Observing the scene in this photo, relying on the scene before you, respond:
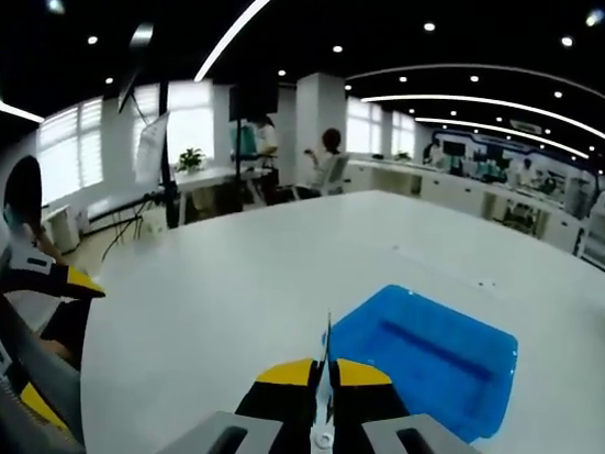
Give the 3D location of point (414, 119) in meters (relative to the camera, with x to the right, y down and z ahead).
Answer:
(2.988, -3.051, 5.392)

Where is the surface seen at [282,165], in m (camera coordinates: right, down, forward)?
(-0.444, -1.351, 4.983)

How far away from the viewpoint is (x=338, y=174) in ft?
7.322

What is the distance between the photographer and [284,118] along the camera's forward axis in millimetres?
4726

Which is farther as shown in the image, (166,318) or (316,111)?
(316,111)

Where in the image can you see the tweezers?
[326, 346]

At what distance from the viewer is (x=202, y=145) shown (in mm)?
4151

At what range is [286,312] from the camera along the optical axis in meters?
0.286

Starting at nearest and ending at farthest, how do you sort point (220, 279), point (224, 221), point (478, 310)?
point (478, 310)
point (220, 279)
point (224, 221)

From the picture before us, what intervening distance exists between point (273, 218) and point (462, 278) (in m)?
0.514

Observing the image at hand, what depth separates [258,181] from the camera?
2443 millimetres

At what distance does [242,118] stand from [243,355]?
184.7 centimetres

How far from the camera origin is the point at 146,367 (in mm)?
181

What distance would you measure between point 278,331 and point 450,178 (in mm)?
2709

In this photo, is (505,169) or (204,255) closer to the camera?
(204,255)

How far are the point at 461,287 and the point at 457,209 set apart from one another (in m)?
2.340

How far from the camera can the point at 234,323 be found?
26.5cm

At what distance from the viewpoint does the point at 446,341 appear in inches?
7.63

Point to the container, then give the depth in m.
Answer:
(429, 363), 0.186 m
